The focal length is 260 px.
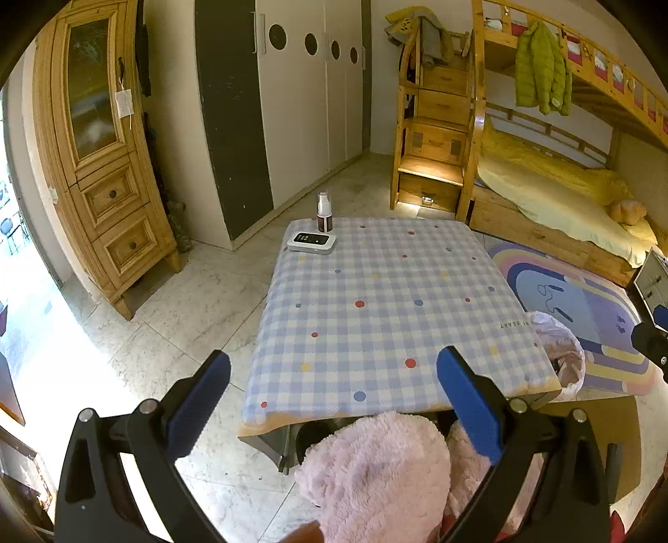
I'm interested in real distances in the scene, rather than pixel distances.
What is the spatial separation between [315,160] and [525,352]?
5.808ft

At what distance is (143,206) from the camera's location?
32.97 inches

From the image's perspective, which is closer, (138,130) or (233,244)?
(138,130)

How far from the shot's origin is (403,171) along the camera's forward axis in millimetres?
1382

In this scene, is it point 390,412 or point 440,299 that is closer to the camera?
point 390,412

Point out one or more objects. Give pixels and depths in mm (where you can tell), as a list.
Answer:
- bunk bed (555,188)
- small bottle (325,211): 539 mm
- blue checked cloth (388,292): 425 mm
- wooden cabinet (104,166)
- pale pink bag (561,351)

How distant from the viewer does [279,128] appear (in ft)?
4.051

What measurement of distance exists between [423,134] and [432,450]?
5.857 ft

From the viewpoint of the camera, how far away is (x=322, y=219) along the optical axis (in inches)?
21.57

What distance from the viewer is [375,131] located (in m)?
2.502

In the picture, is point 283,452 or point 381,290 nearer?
point 381,290

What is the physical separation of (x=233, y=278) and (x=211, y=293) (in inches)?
4.84

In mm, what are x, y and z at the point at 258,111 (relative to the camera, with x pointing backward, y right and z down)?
(-1043, -373, -855)

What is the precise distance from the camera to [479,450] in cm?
6.1

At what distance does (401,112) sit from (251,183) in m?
0.903

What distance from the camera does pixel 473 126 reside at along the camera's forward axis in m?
1.028

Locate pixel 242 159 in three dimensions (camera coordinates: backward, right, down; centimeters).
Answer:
(-108.9, -43.9, -59.3)

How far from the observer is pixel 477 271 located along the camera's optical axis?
0.462m
